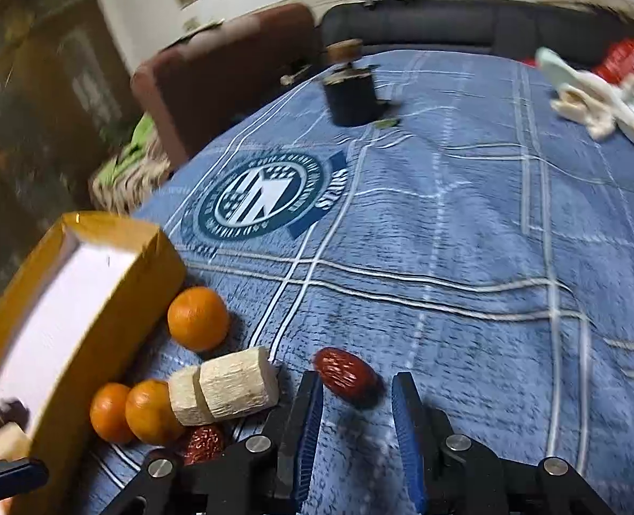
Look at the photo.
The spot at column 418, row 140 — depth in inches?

9.9

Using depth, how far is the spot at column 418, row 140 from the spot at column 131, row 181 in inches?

69.7

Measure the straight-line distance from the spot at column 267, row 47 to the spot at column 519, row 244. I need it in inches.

58.3

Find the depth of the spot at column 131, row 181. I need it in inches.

62.4

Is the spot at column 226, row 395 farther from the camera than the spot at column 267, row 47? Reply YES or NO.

NO

